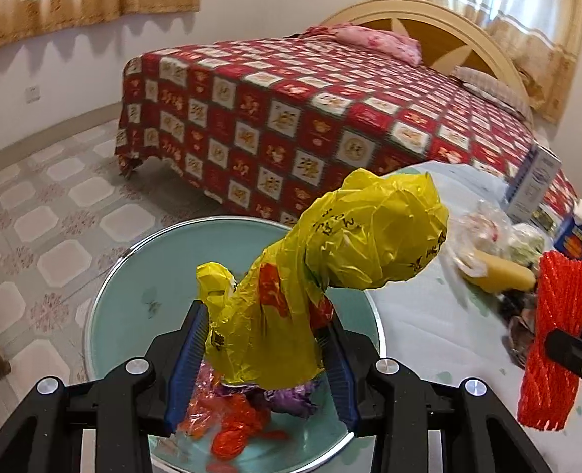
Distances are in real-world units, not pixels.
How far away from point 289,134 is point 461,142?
1.350 feet

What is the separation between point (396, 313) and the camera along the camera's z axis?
22.5 cm

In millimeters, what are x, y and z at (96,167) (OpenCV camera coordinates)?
(-933, -338, 1264)

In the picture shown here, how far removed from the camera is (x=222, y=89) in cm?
74.8

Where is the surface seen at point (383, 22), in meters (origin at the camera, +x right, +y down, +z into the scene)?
(0.780, -1.676, 1.954)

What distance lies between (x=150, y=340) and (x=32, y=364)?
0.684 metres

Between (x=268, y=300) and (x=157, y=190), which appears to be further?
(x=157, y=190)

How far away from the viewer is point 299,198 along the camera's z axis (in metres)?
0.806

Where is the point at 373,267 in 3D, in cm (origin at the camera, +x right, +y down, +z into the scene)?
(2.0, 0.8, 7.5)

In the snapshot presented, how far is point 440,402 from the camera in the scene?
0.065 metres

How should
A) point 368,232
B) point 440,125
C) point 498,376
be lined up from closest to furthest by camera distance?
point 368,232, point 498,376, point 440,125

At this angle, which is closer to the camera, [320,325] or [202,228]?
[320,325]

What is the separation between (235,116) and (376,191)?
2.563 feet

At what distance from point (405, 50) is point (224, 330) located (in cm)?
220.2

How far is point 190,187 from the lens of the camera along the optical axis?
126.4 centimetres

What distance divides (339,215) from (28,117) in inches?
74.07

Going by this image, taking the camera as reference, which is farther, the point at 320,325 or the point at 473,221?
the point at 473,221

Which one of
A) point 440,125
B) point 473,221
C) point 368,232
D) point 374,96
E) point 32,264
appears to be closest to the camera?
point 368,232

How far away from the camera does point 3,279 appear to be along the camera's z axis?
71.3cm

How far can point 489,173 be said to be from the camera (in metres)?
0.541

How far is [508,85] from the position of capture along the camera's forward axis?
5.556 ft

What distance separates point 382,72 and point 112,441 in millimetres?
1425

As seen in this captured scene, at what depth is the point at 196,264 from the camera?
293mm
